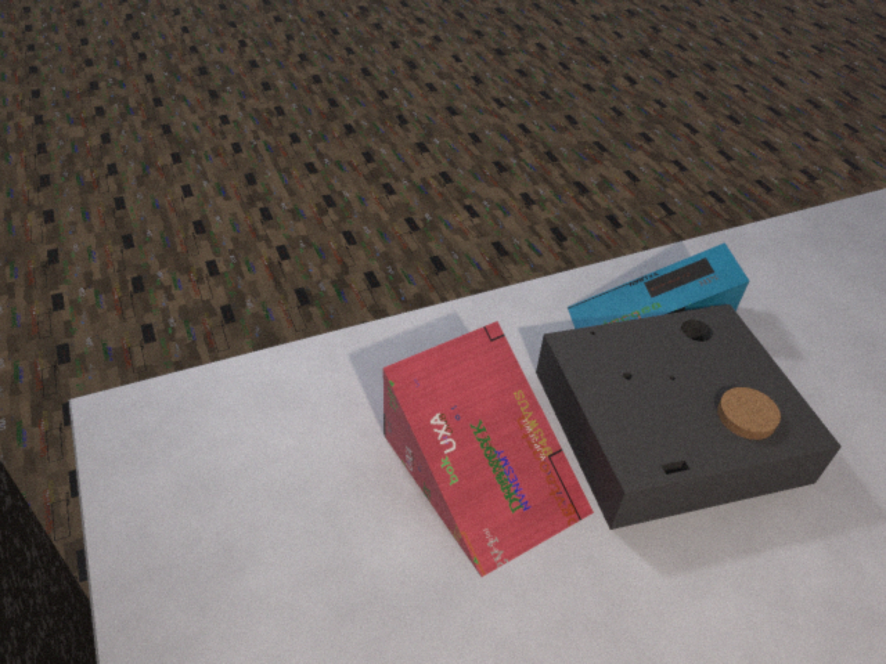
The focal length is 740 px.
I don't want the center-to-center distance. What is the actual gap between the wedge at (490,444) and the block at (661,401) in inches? 0.2
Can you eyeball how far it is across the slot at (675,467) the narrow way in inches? 0.3
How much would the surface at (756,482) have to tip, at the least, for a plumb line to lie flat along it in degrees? 0
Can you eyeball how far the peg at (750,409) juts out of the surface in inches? 0.3
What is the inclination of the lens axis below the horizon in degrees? 45
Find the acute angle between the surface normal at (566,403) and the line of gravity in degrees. 90
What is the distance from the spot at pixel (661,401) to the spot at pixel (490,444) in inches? 5.3
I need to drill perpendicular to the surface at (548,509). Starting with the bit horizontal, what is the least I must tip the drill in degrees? 60
